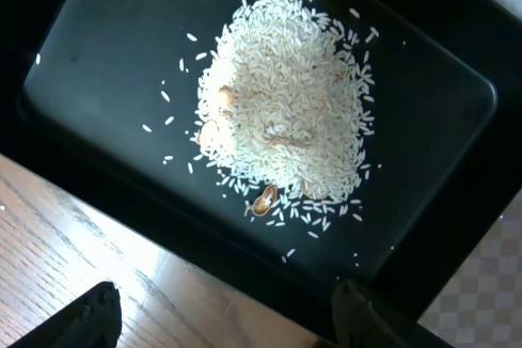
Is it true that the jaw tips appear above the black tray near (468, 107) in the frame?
no
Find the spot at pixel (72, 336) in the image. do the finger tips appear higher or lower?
higher
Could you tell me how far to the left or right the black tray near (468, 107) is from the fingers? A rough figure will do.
15 cm right
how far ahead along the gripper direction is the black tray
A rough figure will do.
13 cm
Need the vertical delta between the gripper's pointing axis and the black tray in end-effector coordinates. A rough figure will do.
2 cm up
